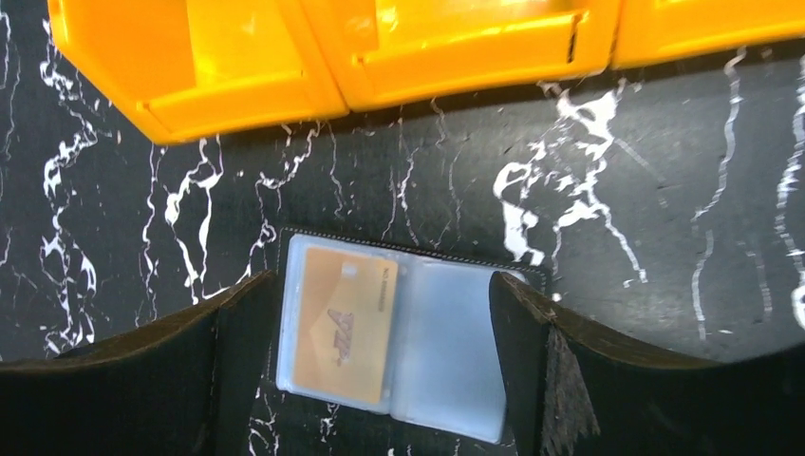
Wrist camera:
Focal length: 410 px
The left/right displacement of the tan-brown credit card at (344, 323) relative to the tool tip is 2.6 cm to the left.
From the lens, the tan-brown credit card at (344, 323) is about 23.9 cm away.
